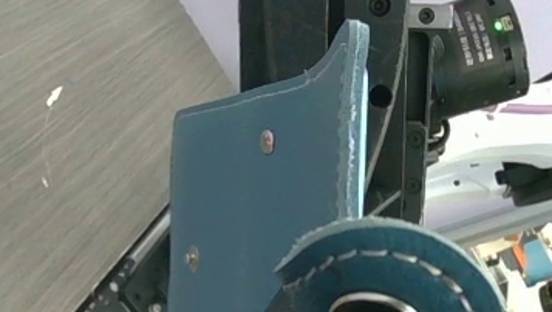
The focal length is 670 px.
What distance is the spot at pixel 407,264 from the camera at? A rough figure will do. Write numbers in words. eight centimetres
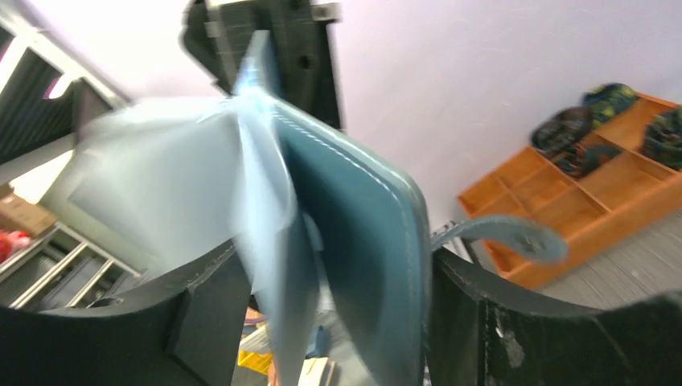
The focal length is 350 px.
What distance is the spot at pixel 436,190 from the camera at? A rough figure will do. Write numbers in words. seventy-five centimetres
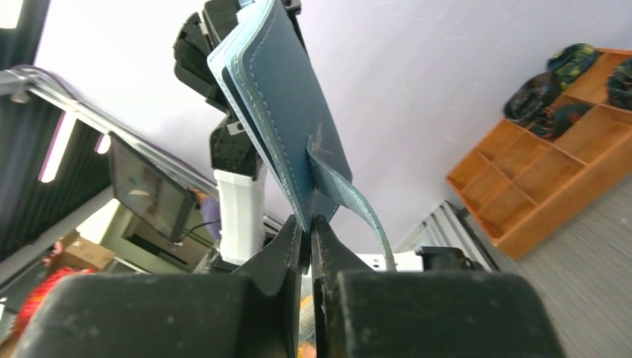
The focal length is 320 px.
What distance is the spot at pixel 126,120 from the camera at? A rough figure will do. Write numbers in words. seventy-one centimetres
